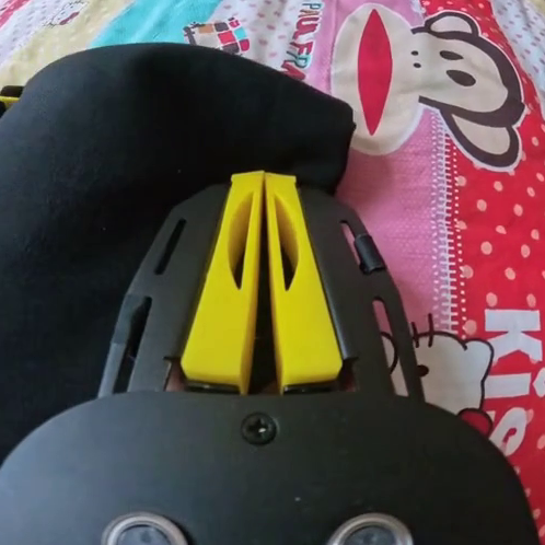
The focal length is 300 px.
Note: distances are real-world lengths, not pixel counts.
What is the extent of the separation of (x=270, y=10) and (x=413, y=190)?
25.2 cm

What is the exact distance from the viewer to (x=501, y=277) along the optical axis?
155 millimetres

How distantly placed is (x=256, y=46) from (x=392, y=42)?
13.5 centimetres

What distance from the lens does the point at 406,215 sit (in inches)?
6.95

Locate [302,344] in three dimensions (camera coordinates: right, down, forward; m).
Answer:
(0.007, 0.016, 0.070)

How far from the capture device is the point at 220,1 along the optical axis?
247 millimetres

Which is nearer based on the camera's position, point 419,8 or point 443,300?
point 443,300

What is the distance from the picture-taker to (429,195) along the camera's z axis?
0.587 feet

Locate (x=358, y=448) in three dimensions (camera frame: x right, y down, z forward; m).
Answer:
(0.015, 0.032, 0.051)

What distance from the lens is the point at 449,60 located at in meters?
0.211

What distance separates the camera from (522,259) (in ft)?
0.514

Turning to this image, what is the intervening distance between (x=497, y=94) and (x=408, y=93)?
0.295 ft

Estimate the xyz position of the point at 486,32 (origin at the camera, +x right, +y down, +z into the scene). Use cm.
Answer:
(24.5, -24.1, 21.5)

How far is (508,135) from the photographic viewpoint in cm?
18.5

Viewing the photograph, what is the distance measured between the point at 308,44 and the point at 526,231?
24.6cm

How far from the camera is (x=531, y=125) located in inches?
7.28

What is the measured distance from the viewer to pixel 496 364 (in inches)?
5.48

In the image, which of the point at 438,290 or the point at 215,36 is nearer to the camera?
the point at 438,290

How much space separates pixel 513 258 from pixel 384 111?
142 millimetres

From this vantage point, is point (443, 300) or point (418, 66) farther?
point (418, 66)

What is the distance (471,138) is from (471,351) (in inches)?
6.03
